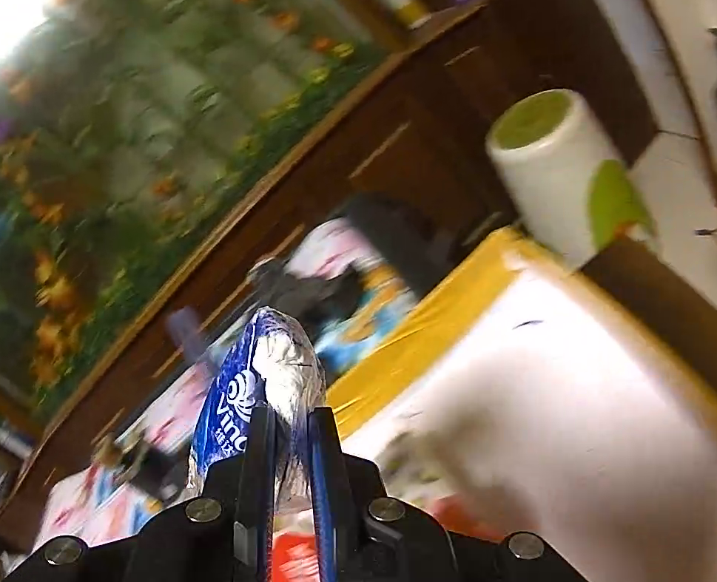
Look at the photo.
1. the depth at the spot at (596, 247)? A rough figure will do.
approximately 101 centimetres
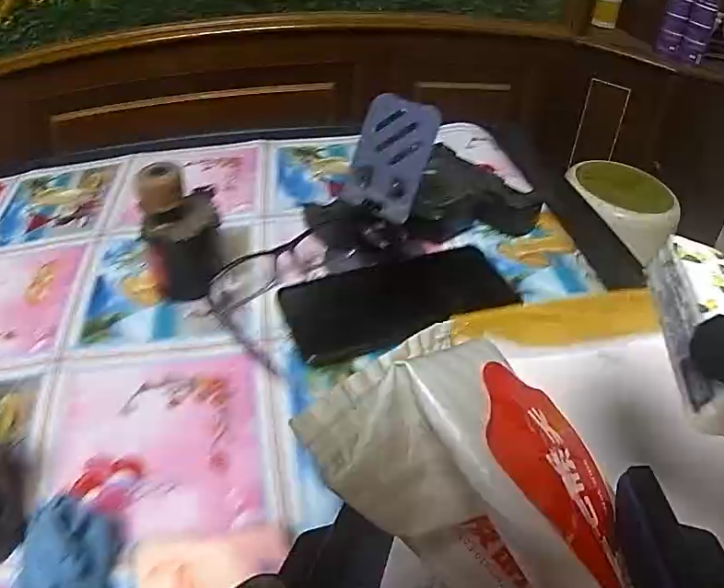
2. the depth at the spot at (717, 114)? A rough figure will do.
approximately 122 centimetres
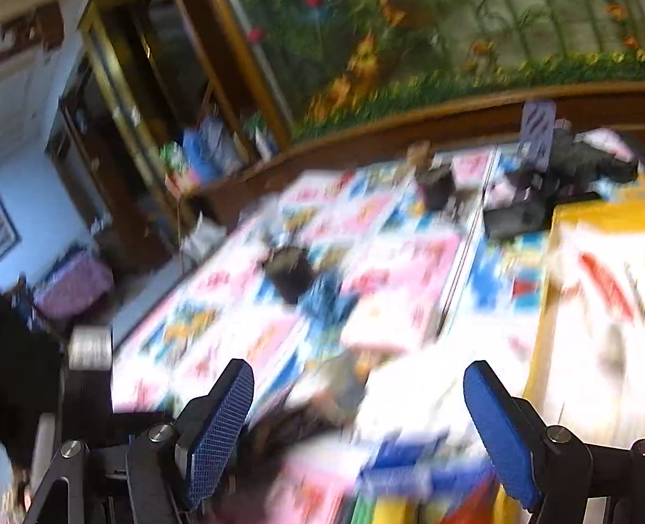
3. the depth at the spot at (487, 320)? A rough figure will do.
approximately 26 centimetres
